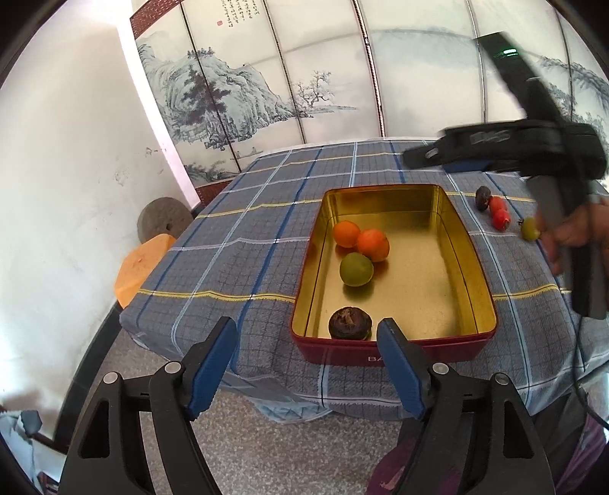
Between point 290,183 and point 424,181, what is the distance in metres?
0.28

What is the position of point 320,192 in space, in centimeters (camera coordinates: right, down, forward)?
(2.9, -12.6, 44.2)

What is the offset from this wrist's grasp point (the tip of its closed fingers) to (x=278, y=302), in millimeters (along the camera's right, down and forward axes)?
(-30, 17, 132)

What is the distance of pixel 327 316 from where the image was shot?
9.39 inches

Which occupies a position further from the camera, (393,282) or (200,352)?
(393,282)

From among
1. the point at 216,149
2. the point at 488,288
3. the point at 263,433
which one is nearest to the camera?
the point at 488,288

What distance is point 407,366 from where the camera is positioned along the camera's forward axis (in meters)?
0.07

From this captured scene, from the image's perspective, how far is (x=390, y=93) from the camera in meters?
0.76

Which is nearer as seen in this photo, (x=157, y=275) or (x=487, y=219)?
(x=487, y=219)

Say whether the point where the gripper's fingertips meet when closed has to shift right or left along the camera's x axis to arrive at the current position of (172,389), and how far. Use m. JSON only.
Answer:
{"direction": "left", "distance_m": 0.043}

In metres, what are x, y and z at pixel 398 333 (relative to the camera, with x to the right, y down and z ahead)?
(0.040, 0.033, 0.091)

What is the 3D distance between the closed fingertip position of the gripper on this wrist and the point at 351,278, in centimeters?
12.2

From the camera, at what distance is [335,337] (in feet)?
0.65

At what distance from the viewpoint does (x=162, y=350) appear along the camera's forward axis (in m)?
0.30

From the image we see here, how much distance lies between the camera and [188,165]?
1.52 meters

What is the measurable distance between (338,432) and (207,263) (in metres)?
0.67

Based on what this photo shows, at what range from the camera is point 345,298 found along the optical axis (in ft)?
0.82

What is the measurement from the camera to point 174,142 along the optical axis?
54.77 inches

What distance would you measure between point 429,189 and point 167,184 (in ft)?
5.92

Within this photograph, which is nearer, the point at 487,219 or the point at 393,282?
the point at 393,282

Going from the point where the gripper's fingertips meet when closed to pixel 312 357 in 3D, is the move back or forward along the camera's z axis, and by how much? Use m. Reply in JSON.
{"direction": "forward", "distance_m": 0.062}

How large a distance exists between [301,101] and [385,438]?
1.51 m

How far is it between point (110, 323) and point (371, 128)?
190.1 cm

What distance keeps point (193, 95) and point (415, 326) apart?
1.64 metres

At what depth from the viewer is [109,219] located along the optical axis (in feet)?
3.58

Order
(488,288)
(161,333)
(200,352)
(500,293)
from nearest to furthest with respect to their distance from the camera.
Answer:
(200,352)
(488,288)
(500,293)
(161,333)

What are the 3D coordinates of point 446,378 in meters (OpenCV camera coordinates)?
(0.049, 0.042, 0.062)
